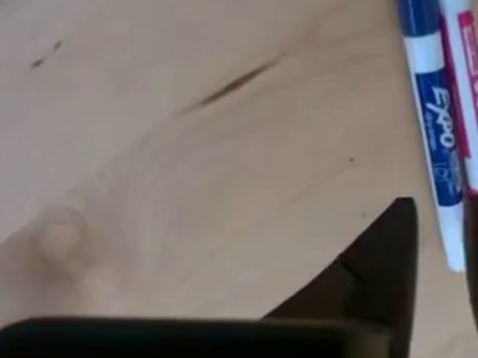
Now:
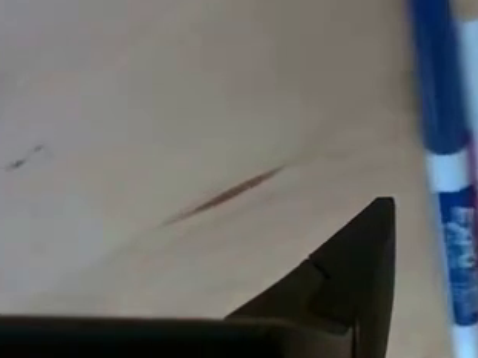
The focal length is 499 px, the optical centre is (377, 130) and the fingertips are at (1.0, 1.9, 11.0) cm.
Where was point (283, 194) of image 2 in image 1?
[280, 83]
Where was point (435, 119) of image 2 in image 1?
[410, 6]
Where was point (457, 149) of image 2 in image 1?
[431, 32]
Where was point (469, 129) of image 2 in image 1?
[441, 13]
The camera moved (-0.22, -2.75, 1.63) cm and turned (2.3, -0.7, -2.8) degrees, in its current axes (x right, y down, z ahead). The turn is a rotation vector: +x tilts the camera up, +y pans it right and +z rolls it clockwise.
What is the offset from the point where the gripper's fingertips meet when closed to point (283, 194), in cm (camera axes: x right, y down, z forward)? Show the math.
In image 1: (280, 83)
Lens distortion: small
Corrected for the turn = (280, 83) rotated by (-2.3, 0.7, 2.8) degrees = (289, 99)
Parallax in y = 99 - 194 = -95 px
Pixels from centre = 99 - 130 = -31 px
Depth = (focal length × move down - pixels from centre × move ahead) / parallax = (499 × (-2.75) - (-31) × 1.63) / (-95) = (-1372.25 - (-50.53)) / (-95) = -1321.72 / (-95) = 13.9 cm
Right of the camera = (x - centre x) × depth / focal length = (283 - 377) × 13.9 / 499 = -2.6 cm
Down from the camera = (y - centre y) × depth / focal length = (194 - 130) × 13.9 / 499 = 1.8 cm
Offset = (right, down, depth) - fingertips = (-2.6, 1.8, 13.9) - (1.0, 1.9, 11.0) = (-3.6, -0.1, 2.9) cm
If I closed now, would that point be between the fingertips? no
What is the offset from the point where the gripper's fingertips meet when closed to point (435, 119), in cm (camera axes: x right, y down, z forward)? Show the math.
In image 1: (410, 6)
Lens distortion: small
Corrected for the turn = (410, 6) rotated by (-2.3, 0.7, 2.8) degrees = (421, 29)
Parallax in y = 29 - 119 = -90 px
Pixels from centre = 29 - 130 = -101 px
Depth = (focal length × move down - pixels from centre × move ahead) / parallax = (499 × (-2.75) - (-101) × 1.63) / (-90) = (-1372.25 - (-164.63)) / (-90) = -1207.62 / (-90) = 13.4 cm
Right of the camera = (x - centre x) × depth / focal length = (435 - 377) × 13.4 / 499 = 1.6 cm
Down from the camera = (y - centre y) × depth / focal length = (119 - 130) × 13.4 / 499 = -0.3 cm
Offset = (right, down, depth) - fingertips = (1.6, -0.3, 13.4) - (1.0, 1.9, 11.0) = (0.6, -2.2, 2.4) cm
If I closed now, would that point be between the fingertips? no
